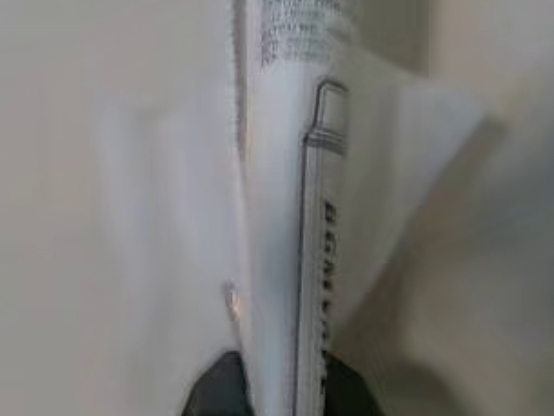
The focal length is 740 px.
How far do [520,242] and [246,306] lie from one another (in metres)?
0.038

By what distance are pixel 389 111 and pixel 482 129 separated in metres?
0.012

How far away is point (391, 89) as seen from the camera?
104 millimetres

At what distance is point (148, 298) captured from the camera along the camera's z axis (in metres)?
0.114

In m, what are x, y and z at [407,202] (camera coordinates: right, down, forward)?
(0.017, -0.001, 0.101)

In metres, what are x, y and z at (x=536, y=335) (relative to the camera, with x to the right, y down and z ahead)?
(0.032, 0.016, 0.095)

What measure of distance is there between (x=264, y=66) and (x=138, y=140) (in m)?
0.047

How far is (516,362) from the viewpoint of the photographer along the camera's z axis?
9.5 cm

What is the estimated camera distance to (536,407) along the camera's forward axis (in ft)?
0.305

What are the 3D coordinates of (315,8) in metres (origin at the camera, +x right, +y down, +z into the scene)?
(0.004, -0.021, 0.083)

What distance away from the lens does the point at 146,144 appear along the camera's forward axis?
0.399ft

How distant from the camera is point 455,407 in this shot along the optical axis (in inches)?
3.83

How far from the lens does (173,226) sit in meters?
0.110

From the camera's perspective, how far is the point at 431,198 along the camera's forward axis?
0.331 feet

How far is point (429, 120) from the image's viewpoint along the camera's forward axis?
0.337ft

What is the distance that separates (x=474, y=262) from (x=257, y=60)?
0.130 ft

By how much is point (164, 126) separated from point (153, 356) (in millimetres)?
37

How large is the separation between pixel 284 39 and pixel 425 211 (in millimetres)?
32
